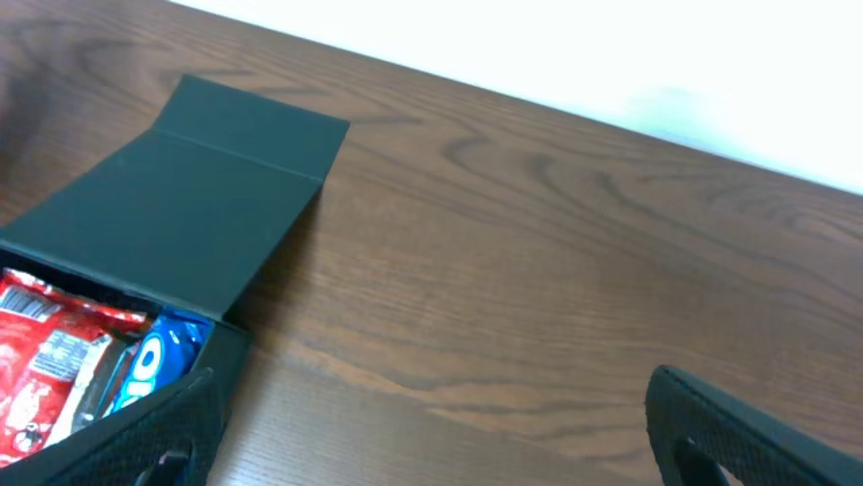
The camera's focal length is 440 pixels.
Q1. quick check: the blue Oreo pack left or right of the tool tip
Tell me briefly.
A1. The blue Oreo pack? left.

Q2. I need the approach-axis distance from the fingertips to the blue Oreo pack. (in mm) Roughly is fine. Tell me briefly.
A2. The blue Oreo pack: 188 mm.

